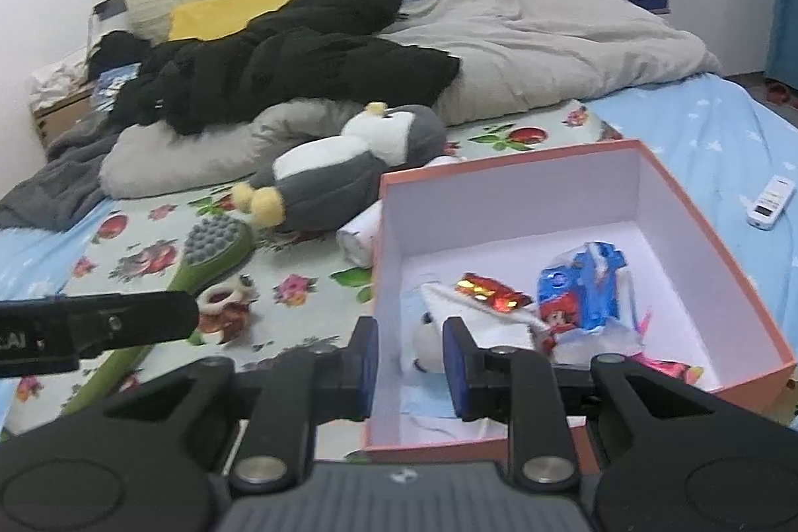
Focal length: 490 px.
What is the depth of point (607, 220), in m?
0.581
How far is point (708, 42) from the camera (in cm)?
182.2
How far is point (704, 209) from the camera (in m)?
0.577
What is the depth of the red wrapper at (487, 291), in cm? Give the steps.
Real span ≈ 6.2 cm
Edge pixels: (461, 278), (522, 308)
Span in pixels = √((522 − 461)² + (308 − 278)²) = 68 px
Distance from the camera = focal length × real span ÷ span in pixels = 490 × 6.2 ÷ 68 = 44.7 cm
